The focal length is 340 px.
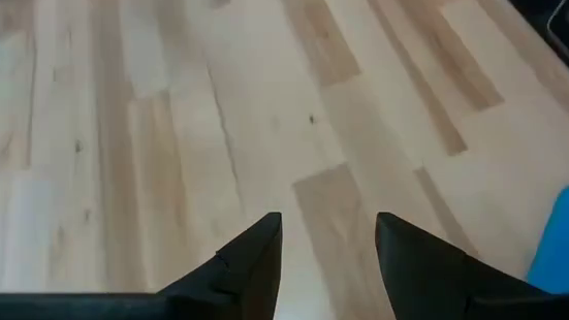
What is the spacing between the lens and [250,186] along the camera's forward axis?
0.27 meters

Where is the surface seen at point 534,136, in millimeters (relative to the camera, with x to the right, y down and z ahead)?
(181, -17, 233)

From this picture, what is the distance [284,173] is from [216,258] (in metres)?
0.20

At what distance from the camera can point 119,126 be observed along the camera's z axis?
1.096 feet

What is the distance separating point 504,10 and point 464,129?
0.407 ft

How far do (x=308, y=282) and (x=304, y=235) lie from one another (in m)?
0.03

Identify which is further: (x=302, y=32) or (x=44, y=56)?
(x=44, y=56)

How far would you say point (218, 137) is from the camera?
30.0 cm

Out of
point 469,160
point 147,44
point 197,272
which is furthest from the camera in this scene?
point 147,44

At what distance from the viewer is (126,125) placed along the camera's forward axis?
0.33m

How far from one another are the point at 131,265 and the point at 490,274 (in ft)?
0.88

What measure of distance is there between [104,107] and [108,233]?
137 millimetres

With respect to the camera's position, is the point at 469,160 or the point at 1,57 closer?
the point at 469,160

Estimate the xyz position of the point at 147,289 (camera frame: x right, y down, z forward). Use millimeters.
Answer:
(-105, 99, 256)

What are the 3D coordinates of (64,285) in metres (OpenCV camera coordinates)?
(-0.180, 0.103, 0.275)

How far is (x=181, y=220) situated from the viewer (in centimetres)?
27.5

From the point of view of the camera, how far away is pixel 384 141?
260 millimetres

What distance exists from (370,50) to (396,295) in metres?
0.26

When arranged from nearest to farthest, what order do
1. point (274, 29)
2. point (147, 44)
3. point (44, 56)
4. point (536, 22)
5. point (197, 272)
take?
point (197, 272)
point (536, 22)
point (274, 29)
point (147, 44)
point (44, 56)

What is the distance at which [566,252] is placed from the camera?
0.19 meters

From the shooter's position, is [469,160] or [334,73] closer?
[469,160]

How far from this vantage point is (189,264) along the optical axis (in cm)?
25.6

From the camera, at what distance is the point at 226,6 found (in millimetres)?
371
